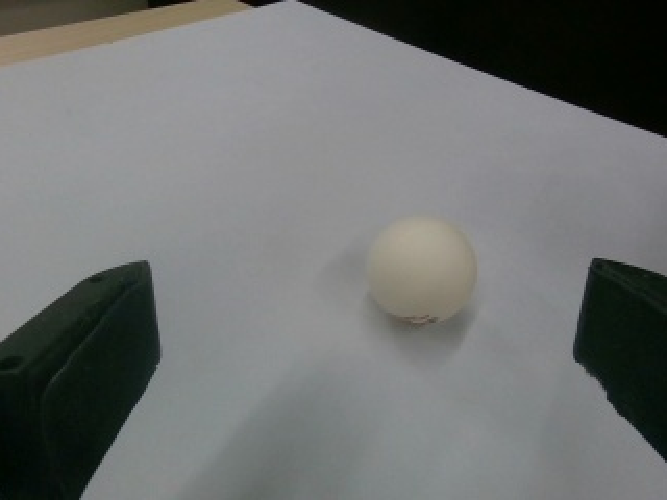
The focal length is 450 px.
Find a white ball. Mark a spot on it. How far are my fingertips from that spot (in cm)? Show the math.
Where the fingertips would meet: pixel (359, 280), depth: about 11.4 cm
White ball: pixel (420, 261), depth: about 15.3 cm
Ahead = object depth - fingertip depth = 15.3 - 11.4 = 3.9 cm
Right of the fingertips: about 2.4 cm
Down from the fingertips: about -0.4 cm
Straight-line distance = sqrt(ahead^2 + right^2 + down^2) = sqrt(3.9^2 + 2.4^2 + (-0.4)^2) = 4.6 cm
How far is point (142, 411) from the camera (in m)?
0.14
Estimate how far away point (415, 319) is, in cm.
16.0
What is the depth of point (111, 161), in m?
0.23
